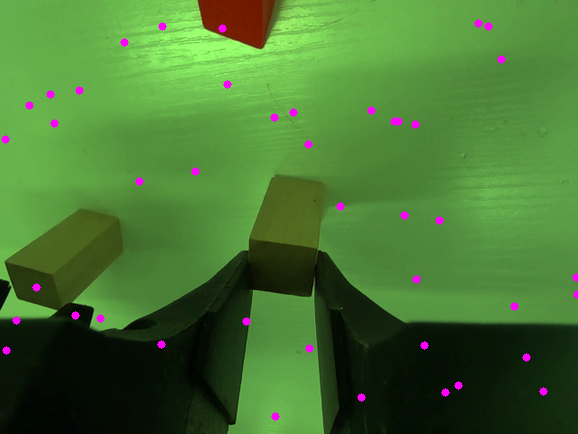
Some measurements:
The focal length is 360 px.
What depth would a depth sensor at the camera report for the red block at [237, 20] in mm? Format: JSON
{"result_mm": 129}

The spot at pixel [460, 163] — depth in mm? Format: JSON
{"result_mm": 148}

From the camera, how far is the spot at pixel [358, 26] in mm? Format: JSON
{"result_mm": 130}

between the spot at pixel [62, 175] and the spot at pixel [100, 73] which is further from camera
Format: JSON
{"result": "spot at pixel [62, 175]"}

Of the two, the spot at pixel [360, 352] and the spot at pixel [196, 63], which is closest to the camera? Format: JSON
{"result": "spot at pixel [360, 352]"}

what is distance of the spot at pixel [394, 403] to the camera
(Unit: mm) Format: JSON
{"result_mm": 35}

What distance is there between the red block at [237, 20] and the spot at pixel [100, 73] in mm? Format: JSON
{"result_mm": 73}

